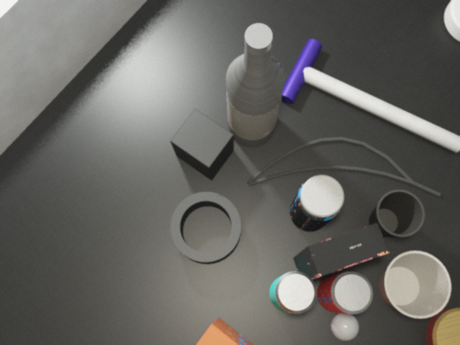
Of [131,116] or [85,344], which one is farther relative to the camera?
[131,116]

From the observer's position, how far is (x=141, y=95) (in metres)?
0.889

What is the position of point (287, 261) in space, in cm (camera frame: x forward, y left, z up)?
(82.1, -8.8, -13.7)

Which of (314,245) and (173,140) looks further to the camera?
(173,140)

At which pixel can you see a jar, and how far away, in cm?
(316, 203), 70.0 cm

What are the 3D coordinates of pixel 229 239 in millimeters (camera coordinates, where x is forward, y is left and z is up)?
(782, 1, -98)

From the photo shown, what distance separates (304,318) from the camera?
0.801 meters

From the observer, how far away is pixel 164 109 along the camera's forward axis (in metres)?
0.882

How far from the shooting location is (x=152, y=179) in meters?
0.855

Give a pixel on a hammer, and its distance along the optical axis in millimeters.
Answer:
(359, 98), 856 millimeters

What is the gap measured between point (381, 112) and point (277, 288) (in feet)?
1.138

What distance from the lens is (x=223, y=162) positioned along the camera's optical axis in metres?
0.840

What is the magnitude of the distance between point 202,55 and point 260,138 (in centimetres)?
19.0

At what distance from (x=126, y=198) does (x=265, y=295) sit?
26.4 cm

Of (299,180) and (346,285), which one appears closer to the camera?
(346,285)

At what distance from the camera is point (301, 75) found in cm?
86.6

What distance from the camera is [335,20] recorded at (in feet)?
3.004

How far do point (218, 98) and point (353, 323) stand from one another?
16.03 inches

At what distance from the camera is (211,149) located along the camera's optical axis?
77.6 centimetres
